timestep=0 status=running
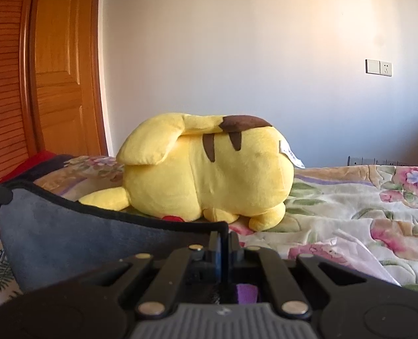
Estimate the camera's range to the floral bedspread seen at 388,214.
420 mm
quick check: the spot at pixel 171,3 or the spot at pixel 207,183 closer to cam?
the spot at pixel 207,183
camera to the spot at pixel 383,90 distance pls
1059 mm
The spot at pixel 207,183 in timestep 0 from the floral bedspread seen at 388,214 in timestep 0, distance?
401 mm
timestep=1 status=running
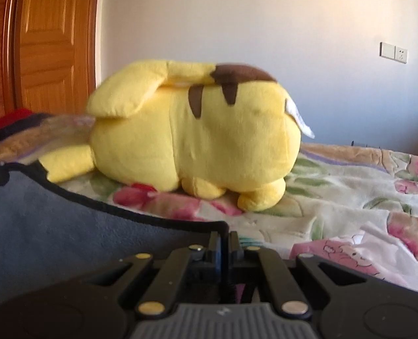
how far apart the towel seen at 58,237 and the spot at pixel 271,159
271 mm
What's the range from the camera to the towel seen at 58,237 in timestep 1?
165 mm
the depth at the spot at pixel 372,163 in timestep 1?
482 mm
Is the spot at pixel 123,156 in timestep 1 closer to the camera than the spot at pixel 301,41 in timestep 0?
yes
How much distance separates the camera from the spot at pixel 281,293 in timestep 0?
59 mm
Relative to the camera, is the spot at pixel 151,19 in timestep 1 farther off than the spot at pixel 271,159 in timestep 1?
yes
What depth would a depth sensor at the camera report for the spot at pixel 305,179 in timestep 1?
431 mm
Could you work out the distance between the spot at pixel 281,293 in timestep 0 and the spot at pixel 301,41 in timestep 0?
1411 mm
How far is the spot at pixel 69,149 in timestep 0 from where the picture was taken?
1439 mm
